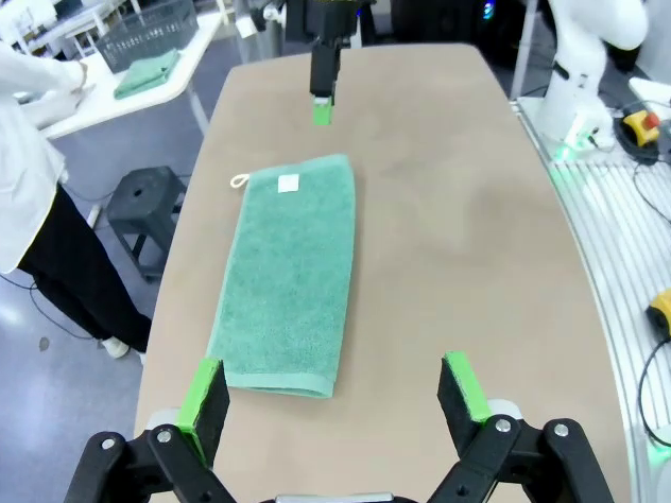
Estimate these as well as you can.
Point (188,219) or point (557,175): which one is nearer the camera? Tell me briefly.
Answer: Looks like point (188,219).
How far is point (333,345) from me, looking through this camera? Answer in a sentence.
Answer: I'd say 416 mm.
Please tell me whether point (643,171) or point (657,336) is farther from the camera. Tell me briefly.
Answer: point (643,171)
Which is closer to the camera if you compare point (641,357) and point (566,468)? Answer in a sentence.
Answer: Point (566,468) is in front.
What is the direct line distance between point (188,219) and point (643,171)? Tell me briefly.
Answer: Estimated: 1007 mm.
